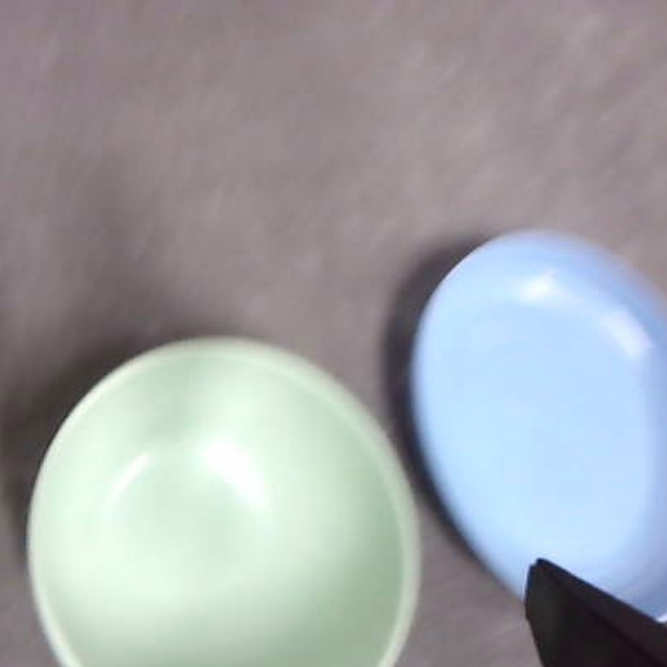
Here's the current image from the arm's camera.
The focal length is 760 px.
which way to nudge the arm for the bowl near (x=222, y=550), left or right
Left, that's it.

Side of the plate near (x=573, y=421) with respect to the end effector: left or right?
Right, that's it.

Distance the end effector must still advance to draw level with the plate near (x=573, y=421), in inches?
Around 10.5 inches forward.

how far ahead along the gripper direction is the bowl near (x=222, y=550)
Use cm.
The bowl near (x=222, y=550): 15.9 centimetres.

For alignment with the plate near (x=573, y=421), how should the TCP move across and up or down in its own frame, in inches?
The gripper should go 6.7 inches right and 3.1 inches down.

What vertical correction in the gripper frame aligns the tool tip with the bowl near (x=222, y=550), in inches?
For the arm to point straight at the bowl near (x=222, y=550), its up/down shift in the gripper's own frame is 3.6 inches down.

